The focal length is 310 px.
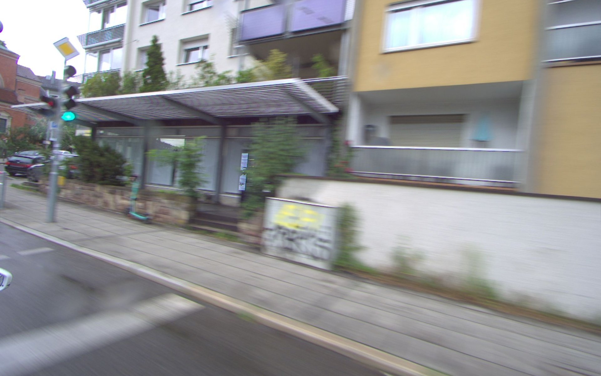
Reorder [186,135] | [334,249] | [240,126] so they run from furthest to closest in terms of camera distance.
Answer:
1. [186,135]
2. [240,126]
3. [334,249]

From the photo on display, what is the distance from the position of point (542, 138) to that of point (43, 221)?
12.0m

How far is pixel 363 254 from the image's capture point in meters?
5.90

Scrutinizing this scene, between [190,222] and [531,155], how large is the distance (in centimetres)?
854

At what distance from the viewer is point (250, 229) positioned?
7174mm

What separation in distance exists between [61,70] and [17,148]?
1568 inches

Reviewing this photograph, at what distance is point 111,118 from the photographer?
14.0 m

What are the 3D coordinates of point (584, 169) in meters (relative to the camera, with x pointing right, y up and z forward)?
(6.25, 0.58, 6.83)

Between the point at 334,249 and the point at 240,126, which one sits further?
the point at 240,126

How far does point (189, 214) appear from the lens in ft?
27.1

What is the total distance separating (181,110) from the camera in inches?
422

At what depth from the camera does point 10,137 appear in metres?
38.0

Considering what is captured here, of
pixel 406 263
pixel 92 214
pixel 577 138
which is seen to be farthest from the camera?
pixel 92 214

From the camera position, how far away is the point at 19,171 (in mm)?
19653

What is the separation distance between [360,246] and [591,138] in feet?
18.9

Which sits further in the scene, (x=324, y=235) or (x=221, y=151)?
(x=221, y=151)

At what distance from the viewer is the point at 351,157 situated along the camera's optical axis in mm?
9535

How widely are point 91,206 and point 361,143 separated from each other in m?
9.08

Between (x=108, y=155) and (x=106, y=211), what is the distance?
5.50ft

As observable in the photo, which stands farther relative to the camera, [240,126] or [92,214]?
[240,126]

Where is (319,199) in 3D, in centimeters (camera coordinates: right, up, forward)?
(37, -7, 640)

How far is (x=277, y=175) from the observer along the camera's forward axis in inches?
283

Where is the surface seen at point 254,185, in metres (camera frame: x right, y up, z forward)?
(-1.12, 0.24, 7.27)
